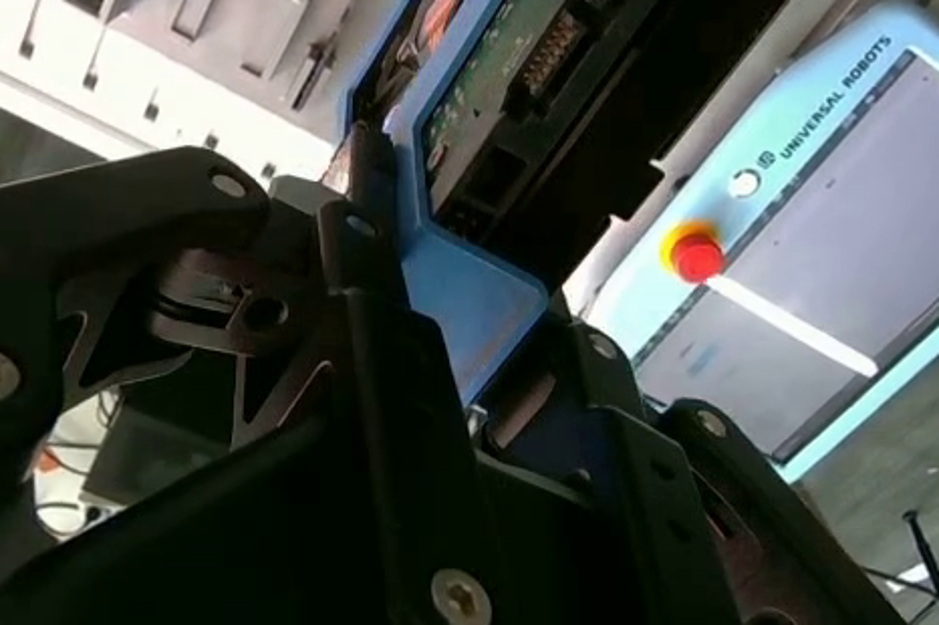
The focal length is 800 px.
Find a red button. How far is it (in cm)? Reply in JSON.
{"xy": [696, 257], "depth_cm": 46.5}
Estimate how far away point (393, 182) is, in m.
0.15
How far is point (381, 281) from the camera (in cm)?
11.0
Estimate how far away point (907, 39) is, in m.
0.42
